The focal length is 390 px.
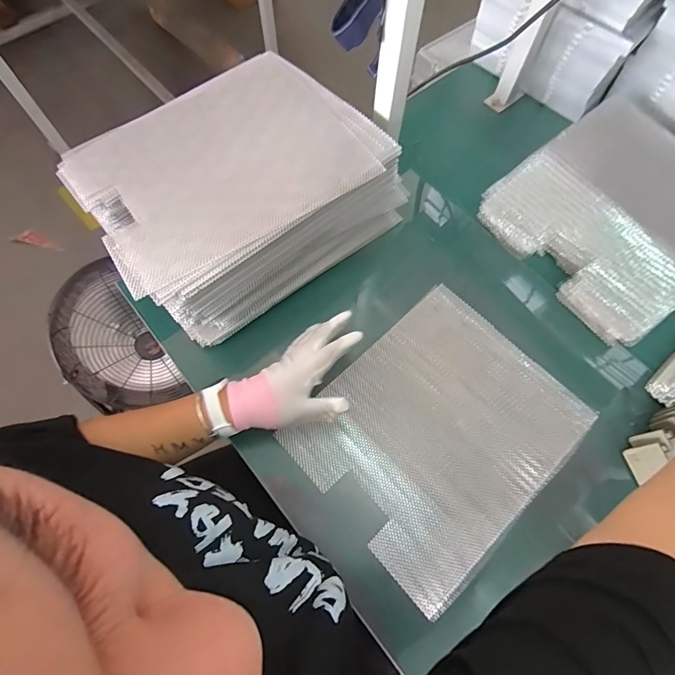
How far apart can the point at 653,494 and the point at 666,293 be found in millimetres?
293

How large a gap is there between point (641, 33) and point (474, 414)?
661 millimetres

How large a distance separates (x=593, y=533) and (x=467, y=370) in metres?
0.248

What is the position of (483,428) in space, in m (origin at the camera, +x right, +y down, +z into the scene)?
(0.189, 0.119, 0.509)

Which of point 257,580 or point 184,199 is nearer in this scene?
point 257,580

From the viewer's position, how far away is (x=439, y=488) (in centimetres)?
48.5

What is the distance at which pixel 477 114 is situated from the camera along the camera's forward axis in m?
0.738

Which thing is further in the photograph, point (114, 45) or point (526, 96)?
point (114, 45)

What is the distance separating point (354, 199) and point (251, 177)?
0.132m

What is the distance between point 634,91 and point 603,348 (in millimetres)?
468

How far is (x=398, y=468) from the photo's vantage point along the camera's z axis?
1.622 feet

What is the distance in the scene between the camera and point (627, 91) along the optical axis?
2.242 feet

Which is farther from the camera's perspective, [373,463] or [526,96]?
[526,96]

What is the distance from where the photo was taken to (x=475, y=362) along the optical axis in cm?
54.8

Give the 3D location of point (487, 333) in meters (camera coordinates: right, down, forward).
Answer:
(0.216, -0.005, 0.563)

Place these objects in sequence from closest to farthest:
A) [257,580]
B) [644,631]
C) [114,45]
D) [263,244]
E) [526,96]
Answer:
1. [644,631]
2. [257,580]
3. [263,244]
4. [526,96]
5. [114,45]

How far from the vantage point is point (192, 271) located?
0.431m

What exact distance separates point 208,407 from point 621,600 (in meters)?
0.386

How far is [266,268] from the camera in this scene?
19.36 inches

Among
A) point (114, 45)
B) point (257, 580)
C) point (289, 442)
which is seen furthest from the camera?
point (114, 45)

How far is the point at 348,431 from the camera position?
506 mm

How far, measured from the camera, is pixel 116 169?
1.626 ft

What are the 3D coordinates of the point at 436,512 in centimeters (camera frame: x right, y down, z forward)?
(12.0, 21.2, 47.3)
